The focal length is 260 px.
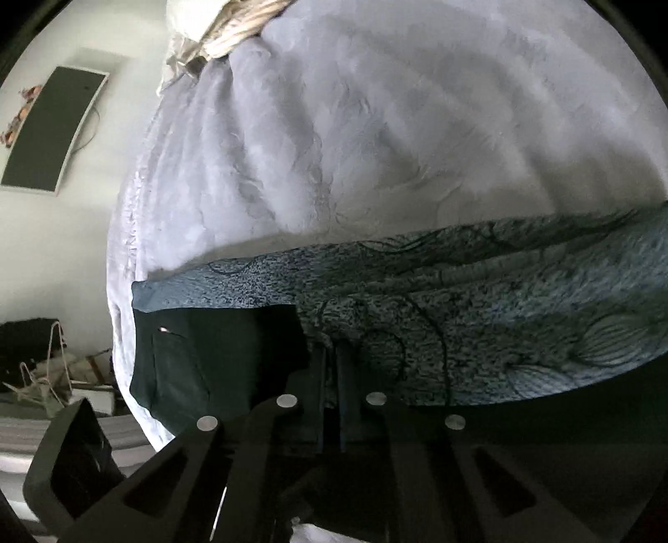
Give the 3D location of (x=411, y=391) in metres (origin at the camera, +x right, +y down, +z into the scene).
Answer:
(0.039, 0.049, 0.107)

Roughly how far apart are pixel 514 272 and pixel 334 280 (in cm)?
8.7

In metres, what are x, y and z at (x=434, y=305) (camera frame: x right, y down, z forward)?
(0.046, 0.009, 0.104)

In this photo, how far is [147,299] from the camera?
269mm

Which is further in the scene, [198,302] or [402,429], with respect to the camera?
[198,302]

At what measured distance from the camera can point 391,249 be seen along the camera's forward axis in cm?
11.8

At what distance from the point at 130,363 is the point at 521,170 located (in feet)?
2.023

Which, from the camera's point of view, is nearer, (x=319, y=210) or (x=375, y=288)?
(x=375, y=288)

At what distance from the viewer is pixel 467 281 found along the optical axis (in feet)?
0.322

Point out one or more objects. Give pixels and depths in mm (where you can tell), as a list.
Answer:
- dark framed panel (54,130)
- pants (480,318): 93 mm

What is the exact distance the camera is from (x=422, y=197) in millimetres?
117

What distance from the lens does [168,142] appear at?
1.120 feet

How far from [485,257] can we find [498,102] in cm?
9.0

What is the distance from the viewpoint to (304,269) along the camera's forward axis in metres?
0.142

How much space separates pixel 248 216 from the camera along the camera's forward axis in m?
0.182

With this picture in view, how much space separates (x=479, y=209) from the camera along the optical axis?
3.96 inches

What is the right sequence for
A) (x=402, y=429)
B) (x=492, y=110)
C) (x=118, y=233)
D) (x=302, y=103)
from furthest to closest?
1. (x=118, y=233)
2. (x=302, y=103)
3. (x=492, y=110)
4. (x=402, y=429)

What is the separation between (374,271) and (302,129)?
120mm
